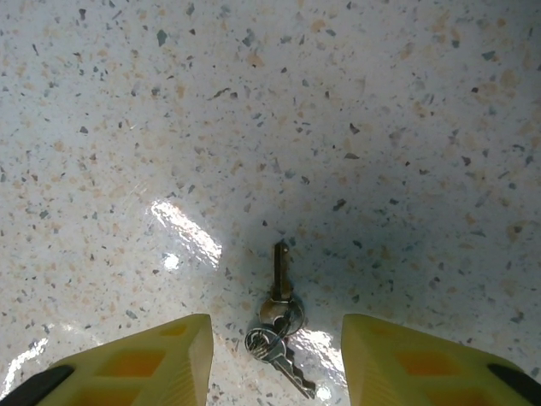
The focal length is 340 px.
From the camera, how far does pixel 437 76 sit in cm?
8.8

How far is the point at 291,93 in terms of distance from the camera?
9.6cm

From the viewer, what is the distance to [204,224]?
0.351 ft

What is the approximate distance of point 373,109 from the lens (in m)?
0.092

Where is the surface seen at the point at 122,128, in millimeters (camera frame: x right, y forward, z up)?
(-48, 108, 24)

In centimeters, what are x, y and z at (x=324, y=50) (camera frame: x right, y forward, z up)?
(1.5, 9.2, 4.2)

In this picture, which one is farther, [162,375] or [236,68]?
[236,68]

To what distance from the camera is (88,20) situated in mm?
104

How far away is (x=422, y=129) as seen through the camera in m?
0.090

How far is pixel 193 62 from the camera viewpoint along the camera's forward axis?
0.100m

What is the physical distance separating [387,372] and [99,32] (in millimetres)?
121

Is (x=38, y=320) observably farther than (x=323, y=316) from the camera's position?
Yes

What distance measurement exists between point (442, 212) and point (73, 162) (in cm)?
11.7

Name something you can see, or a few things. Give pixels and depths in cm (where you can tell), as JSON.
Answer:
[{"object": "tabletop", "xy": [253, 100], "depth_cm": 9.8}, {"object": "key", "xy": [279, 267], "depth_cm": 10.3}, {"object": "ring", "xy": [302, 319]}]

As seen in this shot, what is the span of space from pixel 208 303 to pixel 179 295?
0.011 meters

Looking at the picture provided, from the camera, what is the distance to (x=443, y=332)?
97 mm

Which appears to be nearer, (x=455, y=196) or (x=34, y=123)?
(x=455, y=196)

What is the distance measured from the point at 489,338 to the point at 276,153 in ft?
0.267
